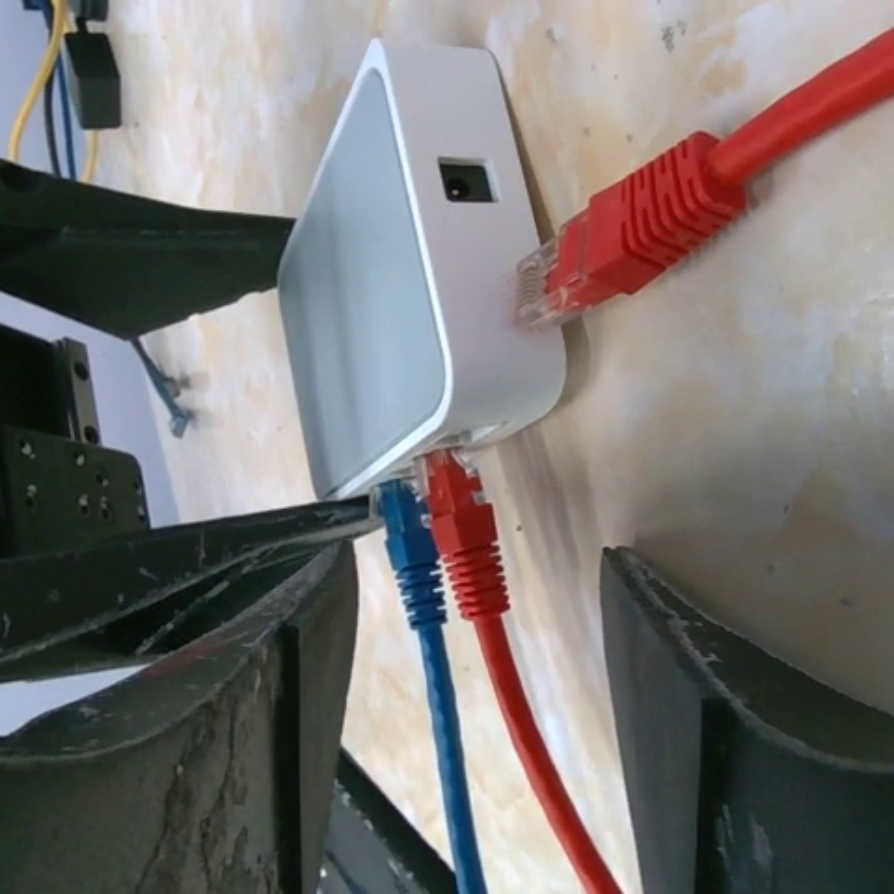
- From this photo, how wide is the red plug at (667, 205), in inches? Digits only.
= 0.6
